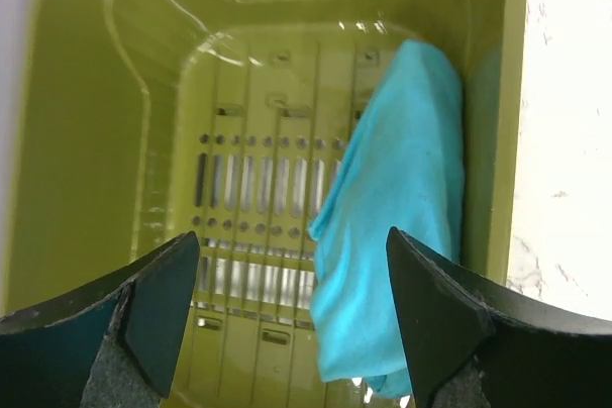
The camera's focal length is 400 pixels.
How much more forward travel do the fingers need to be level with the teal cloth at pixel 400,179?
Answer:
6 cm
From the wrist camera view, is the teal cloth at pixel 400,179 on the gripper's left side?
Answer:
Nope
